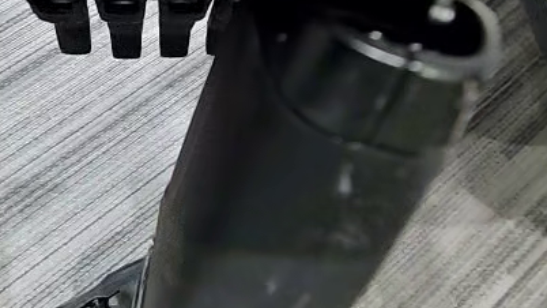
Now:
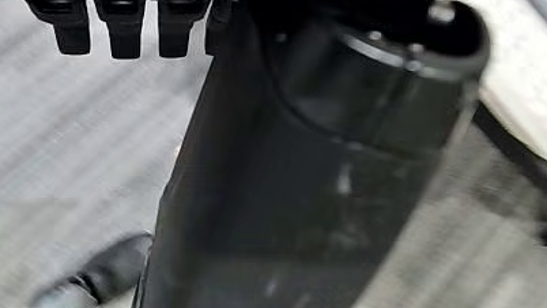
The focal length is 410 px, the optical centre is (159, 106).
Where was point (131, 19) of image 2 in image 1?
on the gripper
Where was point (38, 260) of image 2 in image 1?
[96, 247]
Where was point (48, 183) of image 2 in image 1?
[109, 171]
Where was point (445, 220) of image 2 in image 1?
[499, 239]
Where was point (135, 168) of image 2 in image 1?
hidden
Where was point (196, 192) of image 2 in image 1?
on the gripper
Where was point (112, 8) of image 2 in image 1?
on the gripper
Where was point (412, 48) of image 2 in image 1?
on the gripper
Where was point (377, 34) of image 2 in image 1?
on the gripper
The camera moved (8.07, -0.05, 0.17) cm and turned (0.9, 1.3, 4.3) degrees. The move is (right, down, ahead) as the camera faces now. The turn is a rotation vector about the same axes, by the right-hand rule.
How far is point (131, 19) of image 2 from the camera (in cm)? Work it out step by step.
Match in image 1: it moves with the camera, so can't triangulate
Depth by eye ≈ 13.9 cm
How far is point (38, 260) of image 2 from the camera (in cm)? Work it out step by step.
Match in image 1: (96, 247)
Lens distortion: small
With the camera's turn undone = (96, 247) rotated by (-0.9, -1.3, -4.3) degrees = (97, 259)
Disparity in x = 97 − 38 = 59 px
Pixels from centre = 97 − 159 = -62 px
Depth = (focal length × move right − pixels from centre × move ahead) ÷ disparity = (410 × 8.07 − (-62) × 0.17) ÷ 59 = (3308.7 − (-10.54)) ÷ 59 = 3319.24 ÷ 59 = 56.3 cm
